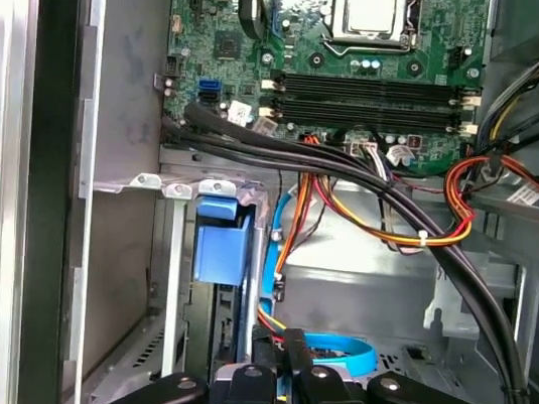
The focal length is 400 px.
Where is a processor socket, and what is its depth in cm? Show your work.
Location: (376, 16)
Edge pixels: (325, 17), (418, 21)
Apparent size = √((418 - 325)² + (21 - 17)²) = 93 px
Actual size ≈ 7.0 cm
Distance = focal length × actual size / apparent size = 400 × 7.0 / 93 = 30.1 cm
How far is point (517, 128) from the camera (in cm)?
28.5
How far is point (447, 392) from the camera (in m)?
0.278
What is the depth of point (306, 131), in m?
0.297
